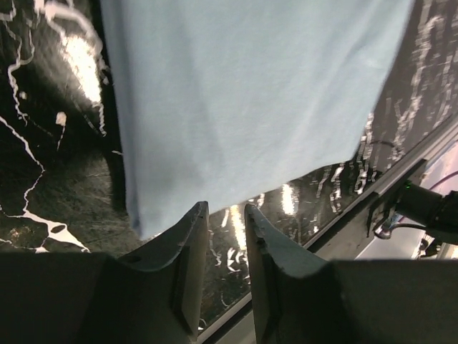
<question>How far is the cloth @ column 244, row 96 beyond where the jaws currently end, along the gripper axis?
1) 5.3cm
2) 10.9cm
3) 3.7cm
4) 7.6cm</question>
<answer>4) 7.6cm</answer>
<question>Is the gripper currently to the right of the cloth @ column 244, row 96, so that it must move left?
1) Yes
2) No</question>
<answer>2) No</answer>
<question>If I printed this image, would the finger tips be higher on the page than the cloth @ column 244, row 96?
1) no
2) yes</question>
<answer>1) no</answer>
